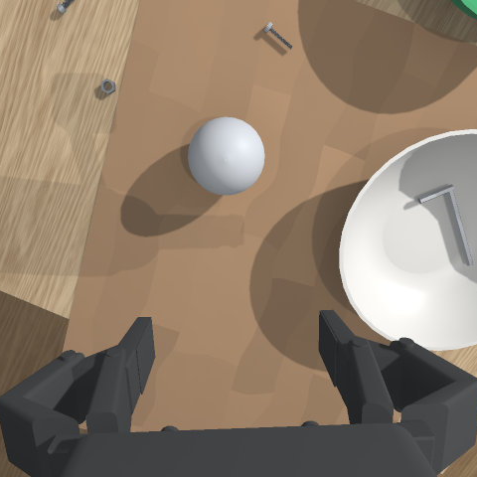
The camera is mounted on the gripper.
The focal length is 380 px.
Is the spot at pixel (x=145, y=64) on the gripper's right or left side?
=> left
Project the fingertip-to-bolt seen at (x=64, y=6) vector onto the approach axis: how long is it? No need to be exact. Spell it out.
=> one hundred sixty-five millimetres
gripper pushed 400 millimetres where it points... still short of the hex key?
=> no
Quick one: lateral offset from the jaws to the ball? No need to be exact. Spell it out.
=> left five millimetres
